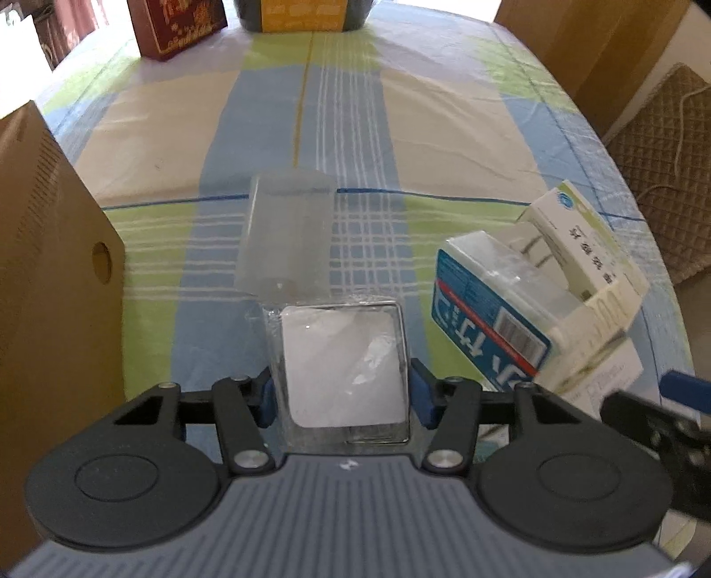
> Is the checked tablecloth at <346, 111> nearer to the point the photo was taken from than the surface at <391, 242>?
Nope
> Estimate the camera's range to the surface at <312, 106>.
Around 25.4 cm
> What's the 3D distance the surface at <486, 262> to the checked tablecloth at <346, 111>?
Around 19.1 cm
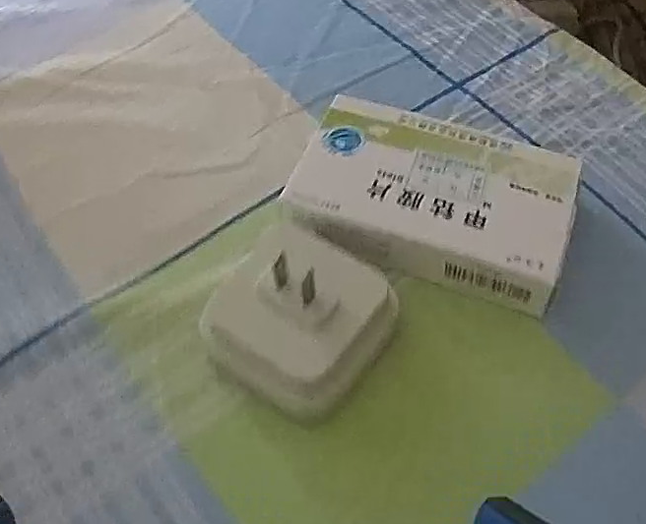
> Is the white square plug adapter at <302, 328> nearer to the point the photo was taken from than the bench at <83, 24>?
Yep
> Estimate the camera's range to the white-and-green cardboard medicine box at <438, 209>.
Around 29.6 cm
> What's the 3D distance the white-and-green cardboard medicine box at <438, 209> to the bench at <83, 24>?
Around 25.8 cm
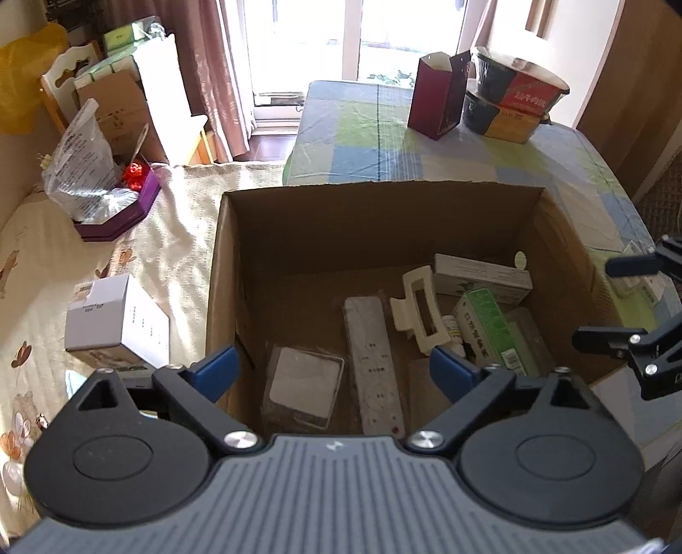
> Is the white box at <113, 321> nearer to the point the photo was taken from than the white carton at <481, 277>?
Nope
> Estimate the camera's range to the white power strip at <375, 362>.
Around 28.4 cm
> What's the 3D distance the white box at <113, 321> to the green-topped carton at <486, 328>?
Around 49.7 cm
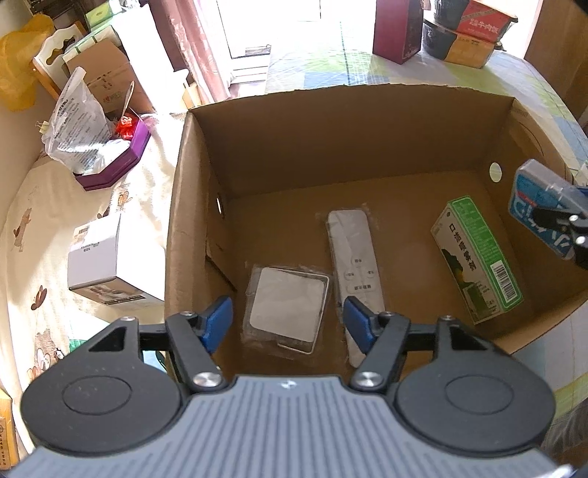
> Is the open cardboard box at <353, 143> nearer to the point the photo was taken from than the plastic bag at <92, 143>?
Yep
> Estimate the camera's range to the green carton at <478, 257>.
Around 19.2 cm
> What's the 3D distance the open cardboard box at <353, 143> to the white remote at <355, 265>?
Around 11.3 cm
